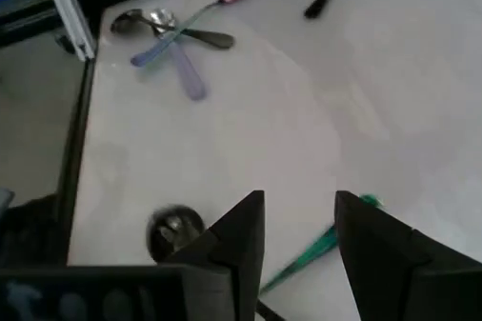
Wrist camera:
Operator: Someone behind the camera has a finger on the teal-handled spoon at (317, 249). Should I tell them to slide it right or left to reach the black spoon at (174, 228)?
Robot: left
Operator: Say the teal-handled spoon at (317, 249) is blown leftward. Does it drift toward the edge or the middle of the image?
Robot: the middle
